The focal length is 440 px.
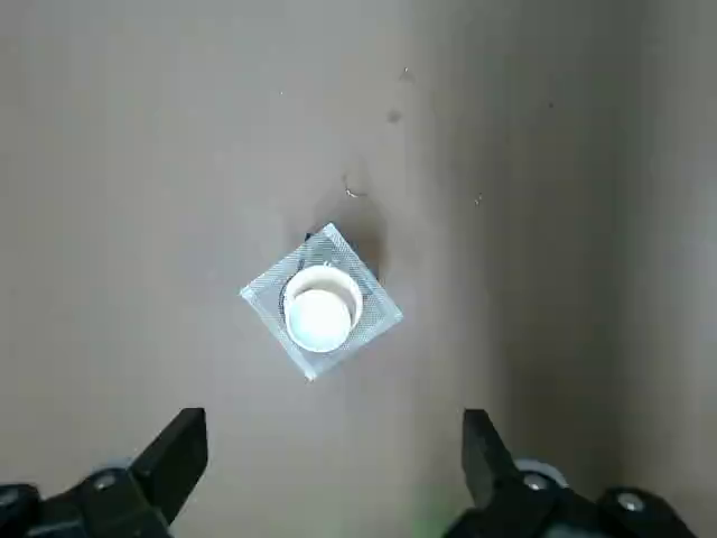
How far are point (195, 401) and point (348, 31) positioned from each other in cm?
54.6

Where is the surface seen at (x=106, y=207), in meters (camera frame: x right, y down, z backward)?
(-0.342, -0.091, -0.583)

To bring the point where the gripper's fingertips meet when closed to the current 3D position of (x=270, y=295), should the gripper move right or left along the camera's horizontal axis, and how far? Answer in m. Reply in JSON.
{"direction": "left", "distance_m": 0.088}

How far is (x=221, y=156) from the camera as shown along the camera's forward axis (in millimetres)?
562

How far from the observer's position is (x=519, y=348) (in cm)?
60.0

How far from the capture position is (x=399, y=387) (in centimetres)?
62.0

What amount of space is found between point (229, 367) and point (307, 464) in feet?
0.625

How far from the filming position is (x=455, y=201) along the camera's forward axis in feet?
1.840

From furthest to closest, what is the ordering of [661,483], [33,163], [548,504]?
1. [661,483]
2. [33,163]
3. [548,504]

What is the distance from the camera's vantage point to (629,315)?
1.914 ft

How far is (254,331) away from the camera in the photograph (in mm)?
611

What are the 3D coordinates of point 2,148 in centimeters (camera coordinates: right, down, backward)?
(-47.4, -16.8, -57.2)

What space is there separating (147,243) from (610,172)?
61.4 cm

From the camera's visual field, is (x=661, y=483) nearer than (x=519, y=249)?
No

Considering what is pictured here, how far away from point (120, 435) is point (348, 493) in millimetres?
359

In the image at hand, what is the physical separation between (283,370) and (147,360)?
0.659ft

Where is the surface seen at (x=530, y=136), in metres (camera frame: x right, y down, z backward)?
(0.212, -0.174, -0.540)

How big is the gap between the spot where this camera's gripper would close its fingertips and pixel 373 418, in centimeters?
50.2

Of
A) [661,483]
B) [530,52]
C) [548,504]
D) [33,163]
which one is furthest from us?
[661,483]

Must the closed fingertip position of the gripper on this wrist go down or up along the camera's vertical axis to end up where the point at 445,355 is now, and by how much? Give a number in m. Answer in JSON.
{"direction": "down", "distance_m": 0.062}

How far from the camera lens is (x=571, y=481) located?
0.641 meters

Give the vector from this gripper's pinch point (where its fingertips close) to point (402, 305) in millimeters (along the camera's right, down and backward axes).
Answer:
(66, -10, -438)

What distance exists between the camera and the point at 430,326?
59.8 cm

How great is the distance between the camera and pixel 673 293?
0.574 meters

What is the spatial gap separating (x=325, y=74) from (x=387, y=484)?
1.916 feet

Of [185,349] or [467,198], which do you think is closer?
[467,198]

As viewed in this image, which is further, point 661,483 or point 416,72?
point 661,483
